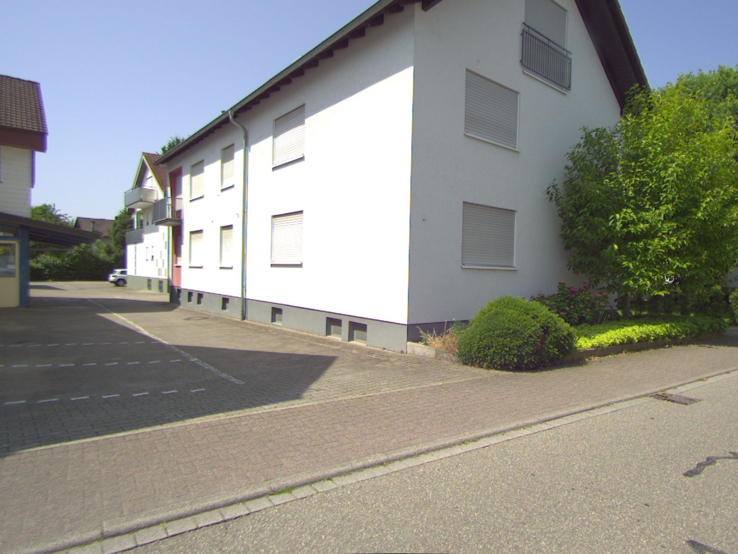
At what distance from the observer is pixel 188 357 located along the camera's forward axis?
863cm

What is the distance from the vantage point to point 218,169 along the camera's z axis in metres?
17.3

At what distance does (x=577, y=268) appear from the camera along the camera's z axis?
11.2 meters

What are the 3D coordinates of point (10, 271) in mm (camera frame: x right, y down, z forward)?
(-13237, -183, 17863)

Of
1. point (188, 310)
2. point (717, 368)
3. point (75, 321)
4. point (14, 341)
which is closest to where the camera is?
point (717, 368)

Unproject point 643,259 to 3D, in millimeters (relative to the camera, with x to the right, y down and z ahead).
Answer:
(6355, -397, 10100)

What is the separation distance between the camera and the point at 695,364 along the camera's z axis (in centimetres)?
760

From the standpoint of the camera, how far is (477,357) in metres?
7.25

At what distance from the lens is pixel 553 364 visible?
7.36m

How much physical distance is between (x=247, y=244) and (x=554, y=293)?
952cm

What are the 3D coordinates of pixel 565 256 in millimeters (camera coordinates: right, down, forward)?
(4886, -478, 10972)

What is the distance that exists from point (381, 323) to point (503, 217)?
394 cm

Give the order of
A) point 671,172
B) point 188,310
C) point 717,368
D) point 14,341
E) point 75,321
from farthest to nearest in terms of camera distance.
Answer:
point 188,310
point 75,321
point 14,341
point 671,172
point 717,368

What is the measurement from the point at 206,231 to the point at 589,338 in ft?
48.2

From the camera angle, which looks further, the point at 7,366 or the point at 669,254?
the point at 669,254

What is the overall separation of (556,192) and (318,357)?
7.33m

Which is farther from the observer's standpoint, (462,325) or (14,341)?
(14,341)

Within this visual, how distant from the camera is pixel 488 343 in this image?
717cm

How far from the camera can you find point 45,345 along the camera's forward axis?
1021 centimetres

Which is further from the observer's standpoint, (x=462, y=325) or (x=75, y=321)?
(x=75, y=321)

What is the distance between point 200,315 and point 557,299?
12279 mm

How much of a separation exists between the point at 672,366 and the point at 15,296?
2108 centimetres

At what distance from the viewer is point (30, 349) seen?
383 inches
